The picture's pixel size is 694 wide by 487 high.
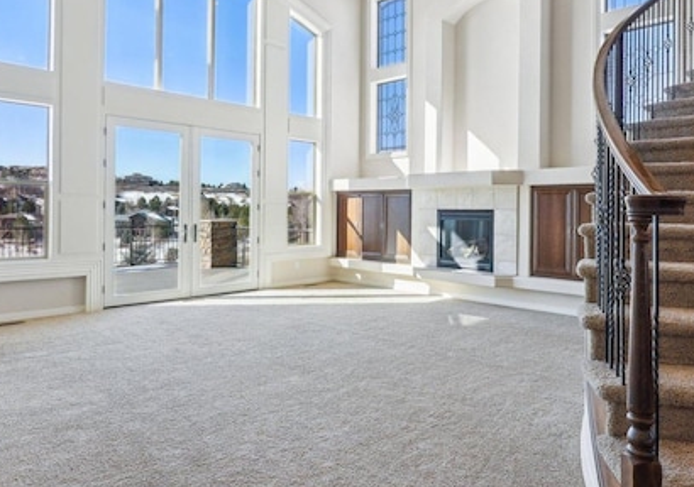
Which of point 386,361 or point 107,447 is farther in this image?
point 386,361

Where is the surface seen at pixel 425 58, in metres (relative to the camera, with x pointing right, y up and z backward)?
(1.21, 2.81, -7.79)

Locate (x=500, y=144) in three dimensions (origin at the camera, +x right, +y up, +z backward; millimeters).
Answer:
(2190, 1409, -7280)

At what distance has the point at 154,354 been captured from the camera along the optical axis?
4470mm

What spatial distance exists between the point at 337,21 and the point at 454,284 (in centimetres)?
472

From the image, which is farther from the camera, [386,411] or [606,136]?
[386,411]

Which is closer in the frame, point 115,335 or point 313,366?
point 313,366

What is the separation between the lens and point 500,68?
7253mm

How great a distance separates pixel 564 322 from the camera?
565 cm

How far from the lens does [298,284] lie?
27.2 ft

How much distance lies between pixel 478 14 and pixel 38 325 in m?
6.82

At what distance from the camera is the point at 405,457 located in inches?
101

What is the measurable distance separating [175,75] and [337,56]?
2.78 m

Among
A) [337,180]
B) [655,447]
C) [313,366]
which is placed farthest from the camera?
[337,180]

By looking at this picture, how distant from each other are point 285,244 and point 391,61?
3.49 metres

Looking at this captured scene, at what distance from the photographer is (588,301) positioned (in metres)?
2.63

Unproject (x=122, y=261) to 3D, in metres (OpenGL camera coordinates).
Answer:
(-2.69, -0.20, -6.56)

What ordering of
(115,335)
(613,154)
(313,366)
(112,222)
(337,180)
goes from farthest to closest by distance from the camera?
(337,180), (112,222), (115,335), (313,366), (613,154)

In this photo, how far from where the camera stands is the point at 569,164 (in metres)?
6.42

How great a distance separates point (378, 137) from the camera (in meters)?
8.85

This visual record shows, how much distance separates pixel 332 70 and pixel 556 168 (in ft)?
13.3

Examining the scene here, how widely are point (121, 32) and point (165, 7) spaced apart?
72 cm

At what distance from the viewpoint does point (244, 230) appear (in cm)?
772
